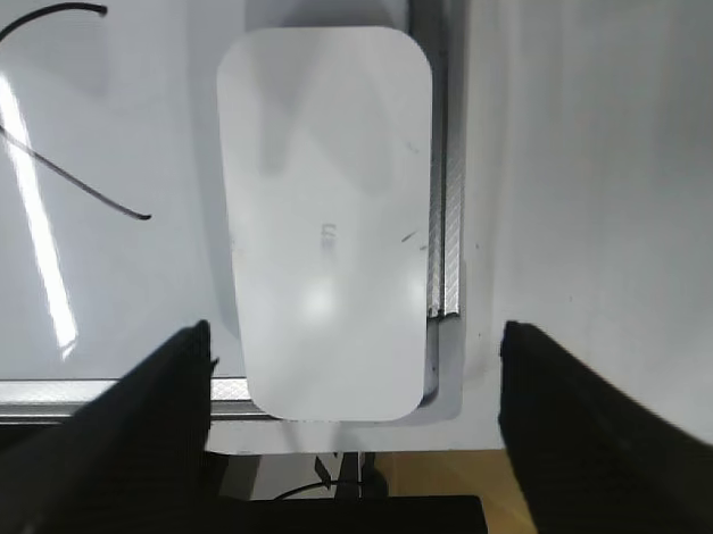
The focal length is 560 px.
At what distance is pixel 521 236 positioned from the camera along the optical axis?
209mm

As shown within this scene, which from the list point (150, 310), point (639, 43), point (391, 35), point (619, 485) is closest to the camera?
point (619, 485)

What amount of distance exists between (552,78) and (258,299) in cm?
12.2

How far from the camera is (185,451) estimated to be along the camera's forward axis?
0.353 feet

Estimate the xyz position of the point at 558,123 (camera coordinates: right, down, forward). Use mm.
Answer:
(70, -50, 192)

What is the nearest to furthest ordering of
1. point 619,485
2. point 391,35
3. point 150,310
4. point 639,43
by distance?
1. point 619,485
2. point 391,35
3. point 639,43
4. point 150,310

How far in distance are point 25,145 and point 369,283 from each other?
127mm

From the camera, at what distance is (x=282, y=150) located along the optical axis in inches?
6.25

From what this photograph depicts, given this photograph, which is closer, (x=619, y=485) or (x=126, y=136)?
(x=619, y=485)

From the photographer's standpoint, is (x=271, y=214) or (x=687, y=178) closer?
(x=271, y=214)

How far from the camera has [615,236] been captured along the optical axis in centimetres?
20.8

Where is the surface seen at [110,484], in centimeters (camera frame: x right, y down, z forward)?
(-3.3, 2.9, 7.7)

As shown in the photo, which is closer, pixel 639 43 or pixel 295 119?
pixel 295 119

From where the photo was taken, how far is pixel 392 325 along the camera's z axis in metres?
0.18

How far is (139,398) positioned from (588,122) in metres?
0.17

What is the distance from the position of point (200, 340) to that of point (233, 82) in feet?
0.26

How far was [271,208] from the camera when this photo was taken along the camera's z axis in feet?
0.54

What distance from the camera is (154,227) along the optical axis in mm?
202

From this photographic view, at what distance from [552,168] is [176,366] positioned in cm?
15.1

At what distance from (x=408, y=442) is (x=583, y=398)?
171 mm

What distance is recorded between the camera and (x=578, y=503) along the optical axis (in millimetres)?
87

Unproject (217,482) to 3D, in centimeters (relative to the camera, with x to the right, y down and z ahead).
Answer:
(-6.5, 10.1, 26.9)

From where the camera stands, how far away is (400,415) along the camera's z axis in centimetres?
19.8
